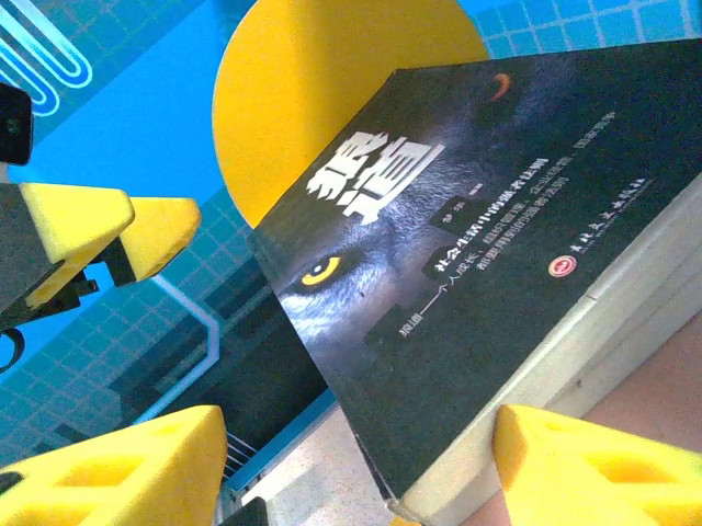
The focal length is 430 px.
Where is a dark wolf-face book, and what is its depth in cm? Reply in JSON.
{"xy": [440, 238], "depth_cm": 14.1}
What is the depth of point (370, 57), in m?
0.264
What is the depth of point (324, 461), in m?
0.700
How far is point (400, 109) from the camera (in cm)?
22.4
